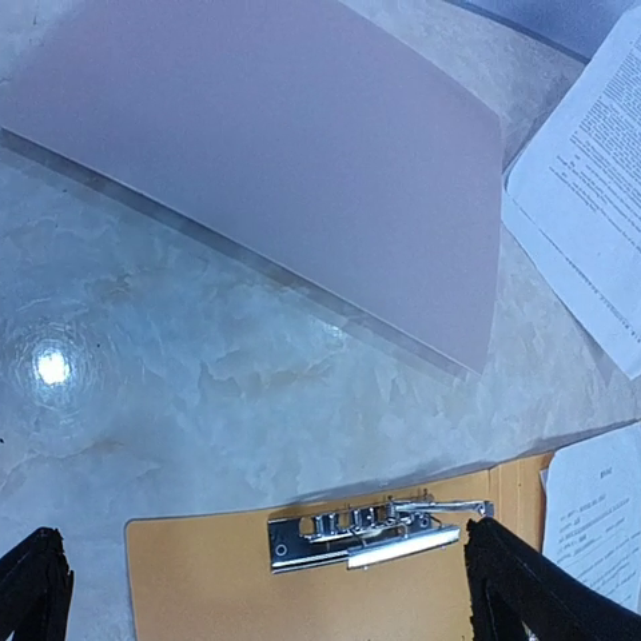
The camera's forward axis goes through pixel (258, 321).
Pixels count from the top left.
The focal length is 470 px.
Q: Write the position of the metal clip relative to the camera as x, y, z, in cm, using the axes x right, y down, z forward.
A: (5.6, 10.9, 22.0)
